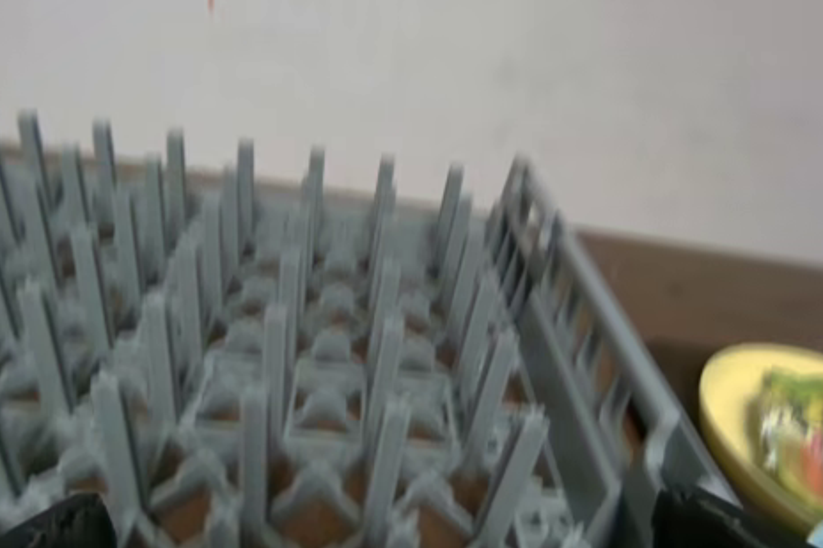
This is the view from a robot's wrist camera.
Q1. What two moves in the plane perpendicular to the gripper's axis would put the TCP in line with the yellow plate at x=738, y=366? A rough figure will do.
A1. You'd move 0.25 m right and 0.14 m down.

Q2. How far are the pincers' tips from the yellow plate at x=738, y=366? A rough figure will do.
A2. 0.40 m away.

